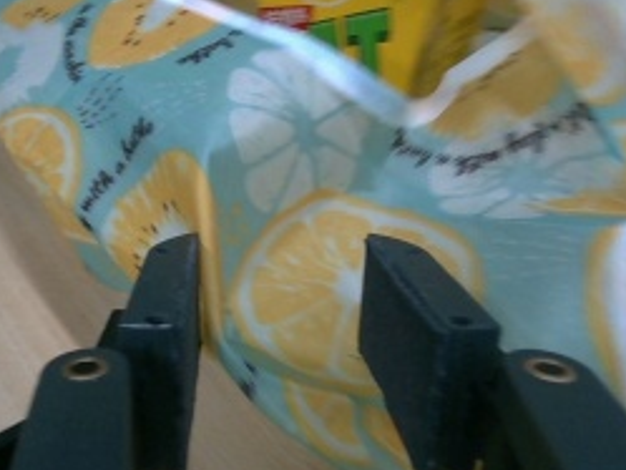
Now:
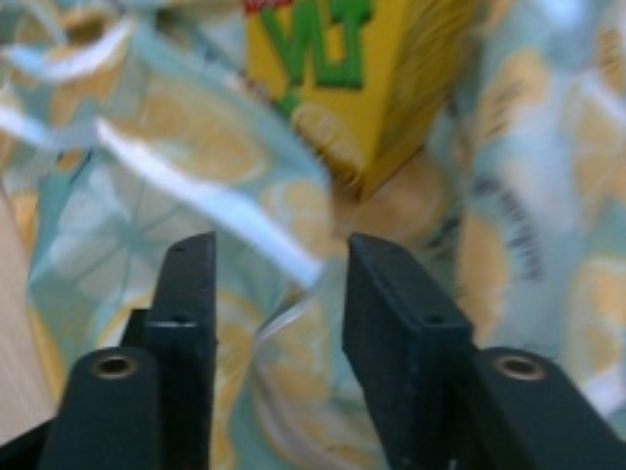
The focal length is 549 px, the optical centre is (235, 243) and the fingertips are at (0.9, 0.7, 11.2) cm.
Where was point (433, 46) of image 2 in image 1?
[444, 62]
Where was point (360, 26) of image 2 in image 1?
[377, 46]
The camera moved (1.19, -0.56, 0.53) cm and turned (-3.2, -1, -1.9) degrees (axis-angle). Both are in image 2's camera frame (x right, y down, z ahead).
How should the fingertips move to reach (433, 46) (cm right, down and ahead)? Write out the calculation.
Match in image 1: (444, 62)
Lens distortion: small
Corrected for the turn = (444, 62) rotated by (3.2, 1, 1.9) degrees = (466, 33)
Parallax in x = 466 − 433 = 33 px
Pixels from centre = 466 − 235 = 231 px
Depth = (focal length × move right − pixels from centre × move ahead) ÷ parallax = (549 × 1.19 − 231 × 0.53) ÷ 33 = (653.31 − 122.43) ÷ 33 = 530.88 ÷ 33 = 16.1 cm
Right of the camera = (x − centre x) × depth ÷ focal length = (433 − 235) × 16.1 ÷ 549 = 5.8 cm
Down from the camera = (y − centre y) × depth ÷ focal length = (46 − 243) × 16.1 ÷ 549 = -5.8 cm
From the fingertips = (right, down, depth) − fingertips = (5.8, -5.8, 16.1) − (0.9, 0.7, 11.2) = (4.9, -6.5, 4.9) cm
If I closed now, would that point be between the fingertips? no
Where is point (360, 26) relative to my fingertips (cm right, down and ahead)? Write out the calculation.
Match in image 1: (377, 46)
Lens distortion: small
Corrected for the turn = (377, 46) rotated by (3.2, 1, 1.9) degrees = (398, 15)
Parallax in x = 398 − 360 = 38 px
Pixels from centre = 398 − 235 = 163 px
Depth = (focal length × move right − pixels from centre × move ahead) ÷ parallax = (549 × 1.19 − 163 × 0.53) ÷ 38 = (653.31 − 86.39) ÷ 38 = 566.92 ÷ 38 = 14.9 cm
Right of the camera = (x − centre x) × depth ÷ focal length = (360 − 235) × 14.9 ÷ 549 = 3.4 cm
Down from the camera = (y − centre y) × depth ÷ focal length = (26 − 243) × 14.9 ÷ 549 = -5.9 cm
From the fingertips = (right, down, depth) − fingertips = (3.4, -5.9, 14.9) − (0.9, 0.7, 11.2) = (2.5, -6.6, 3.7) cm
If I closed now, would that point be between the fingertips? no
